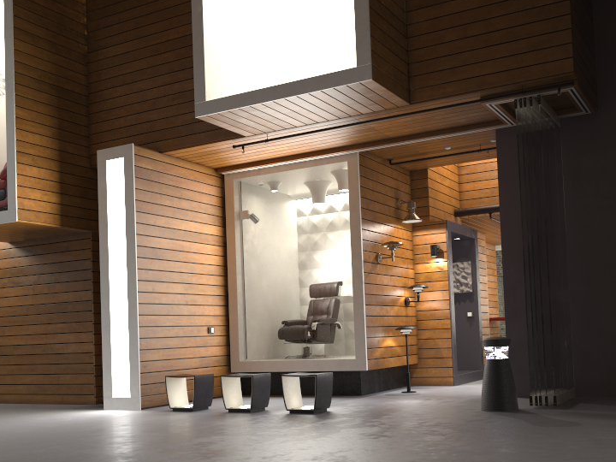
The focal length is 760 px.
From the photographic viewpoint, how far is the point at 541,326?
7284 mm

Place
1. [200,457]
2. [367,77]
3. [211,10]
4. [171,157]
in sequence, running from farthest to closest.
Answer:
[171,157] → [211,10] → [367,77] → [200,457]

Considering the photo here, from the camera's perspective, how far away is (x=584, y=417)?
6238 millimetres

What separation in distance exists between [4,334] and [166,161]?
11.5 ft

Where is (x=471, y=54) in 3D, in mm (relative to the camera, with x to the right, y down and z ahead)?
(1591, -1705, 7526)

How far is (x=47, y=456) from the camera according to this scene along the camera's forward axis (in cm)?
522

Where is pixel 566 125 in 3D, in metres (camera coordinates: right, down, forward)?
(2.83, -1.15, 8.38)

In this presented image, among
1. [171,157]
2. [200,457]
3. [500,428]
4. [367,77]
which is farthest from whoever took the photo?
[171,157]

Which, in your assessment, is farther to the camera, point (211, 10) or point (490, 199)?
point (490, 199)

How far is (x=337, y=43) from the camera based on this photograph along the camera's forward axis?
9.20m

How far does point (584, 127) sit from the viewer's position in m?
8.28

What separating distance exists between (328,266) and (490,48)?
4.80 metres

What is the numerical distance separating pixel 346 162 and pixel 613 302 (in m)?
3.59

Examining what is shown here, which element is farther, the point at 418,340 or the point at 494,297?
the point at 494,297

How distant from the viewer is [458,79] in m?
7.57

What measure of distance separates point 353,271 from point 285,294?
215 centimetres

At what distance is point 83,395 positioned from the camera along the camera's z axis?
964 centimetres

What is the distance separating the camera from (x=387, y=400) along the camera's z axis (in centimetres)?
847

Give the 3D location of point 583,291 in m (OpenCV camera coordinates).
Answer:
(2.96, 0.65, 8.10)

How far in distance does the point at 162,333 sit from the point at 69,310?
5.38 feet

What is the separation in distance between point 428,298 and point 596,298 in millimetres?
2953

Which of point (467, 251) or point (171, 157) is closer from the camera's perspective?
point (171, 157)

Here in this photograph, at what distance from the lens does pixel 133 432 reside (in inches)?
253
